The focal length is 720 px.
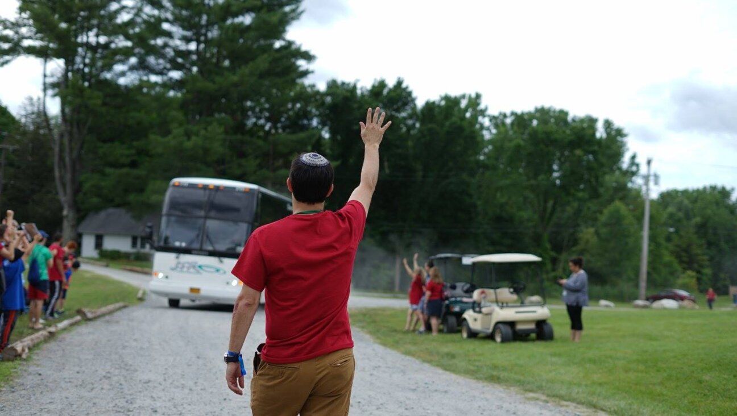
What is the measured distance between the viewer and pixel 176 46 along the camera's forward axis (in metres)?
52.6

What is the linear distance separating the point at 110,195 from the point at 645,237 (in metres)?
38.0

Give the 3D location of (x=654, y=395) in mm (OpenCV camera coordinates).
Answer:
(3868, 2544, 9703)

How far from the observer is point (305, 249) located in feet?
11.6

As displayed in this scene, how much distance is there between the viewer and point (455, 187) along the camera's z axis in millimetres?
58406

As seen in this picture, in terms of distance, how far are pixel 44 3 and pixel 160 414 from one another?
50.9 m

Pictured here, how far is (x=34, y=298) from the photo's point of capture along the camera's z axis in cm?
1402

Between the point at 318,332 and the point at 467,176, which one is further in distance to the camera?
the point at 467,176

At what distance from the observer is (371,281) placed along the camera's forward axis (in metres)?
58.4

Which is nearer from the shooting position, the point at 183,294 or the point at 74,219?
the point at 183,294

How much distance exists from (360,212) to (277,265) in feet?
1.92

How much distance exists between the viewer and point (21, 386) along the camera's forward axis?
28.2 ft

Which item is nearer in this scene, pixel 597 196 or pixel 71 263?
pixel 71 263

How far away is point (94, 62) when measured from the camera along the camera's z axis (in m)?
52.2

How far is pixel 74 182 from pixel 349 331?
58435 mm

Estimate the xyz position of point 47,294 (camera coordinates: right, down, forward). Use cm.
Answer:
(-649, 174, 1449)

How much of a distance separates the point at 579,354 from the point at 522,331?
10.4 ft

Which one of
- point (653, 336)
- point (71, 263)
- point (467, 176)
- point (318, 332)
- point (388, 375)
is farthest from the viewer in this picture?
point (467, 176)

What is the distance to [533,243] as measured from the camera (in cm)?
6556

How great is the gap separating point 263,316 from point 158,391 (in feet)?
42.4

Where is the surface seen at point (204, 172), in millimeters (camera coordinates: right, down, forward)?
(-11271, -2442, 49250)

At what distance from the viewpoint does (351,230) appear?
3709 millimetres

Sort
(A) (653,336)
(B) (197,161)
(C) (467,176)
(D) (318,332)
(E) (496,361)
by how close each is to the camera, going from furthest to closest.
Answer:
(C) (467,176) → (B) (197,161) → (A) (653,336) → (E) (496,361) → (D) (318,332)
